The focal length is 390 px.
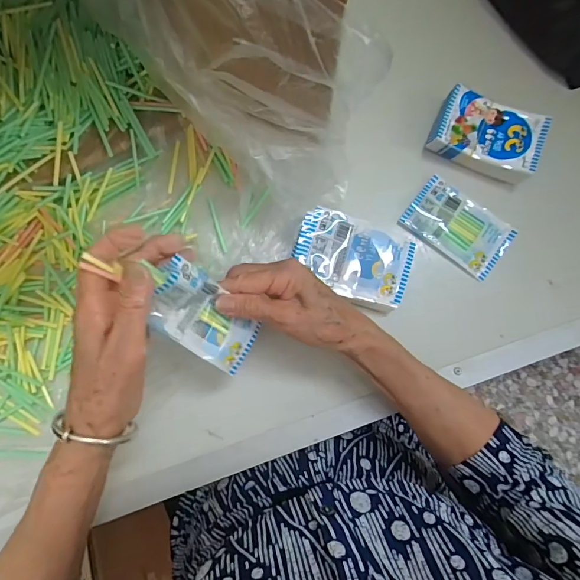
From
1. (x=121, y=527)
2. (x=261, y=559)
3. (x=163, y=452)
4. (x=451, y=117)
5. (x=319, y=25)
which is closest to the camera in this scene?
(x=319, y=25)

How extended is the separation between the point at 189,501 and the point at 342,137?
436mm

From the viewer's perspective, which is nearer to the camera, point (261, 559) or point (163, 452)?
point (261, 559)

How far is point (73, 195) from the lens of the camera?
1.290 ft

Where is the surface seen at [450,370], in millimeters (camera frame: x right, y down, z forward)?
(159, 80, 388)

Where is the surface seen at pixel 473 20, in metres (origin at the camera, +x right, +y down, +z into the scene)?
(0.216, -0.316, 0.459)

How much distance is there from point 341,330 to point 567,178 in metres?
0.631

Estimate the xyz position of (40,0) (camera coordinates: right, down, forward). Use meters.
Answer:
(-0.260, -0.301, 0.407)

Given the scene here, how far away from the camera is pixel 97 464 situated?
0.865 feet

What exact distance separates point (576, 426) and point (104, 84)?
1.239 m

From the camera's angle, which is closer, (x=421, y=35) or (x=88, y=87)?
(x=88, y=87)

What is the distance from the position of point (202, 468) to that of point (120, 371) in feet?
0.576

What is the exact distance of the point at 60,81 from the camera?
393 mm

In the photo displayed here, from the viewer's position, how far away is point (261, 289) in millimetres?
300

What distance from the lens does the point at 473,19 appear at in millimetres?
460

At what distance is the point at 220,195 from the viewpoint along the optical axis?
41.0 cm

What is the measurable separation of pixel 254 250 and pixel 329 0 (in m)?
0.215

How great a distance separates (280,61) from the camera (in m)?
0.256

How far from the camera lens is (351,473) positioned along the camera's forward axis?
38.1cm

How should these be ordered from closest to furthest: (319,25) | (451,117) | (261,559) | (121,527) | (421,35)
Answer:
(319,25), (261,559), (451,117), (421,35), (121,527)

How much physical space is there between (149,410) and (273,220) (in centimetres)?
21.8

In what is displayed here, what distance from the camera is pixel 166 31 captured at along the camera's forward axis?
28.8cm

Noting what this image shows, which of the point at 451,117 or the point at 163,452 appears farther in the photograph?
the point at 451,117
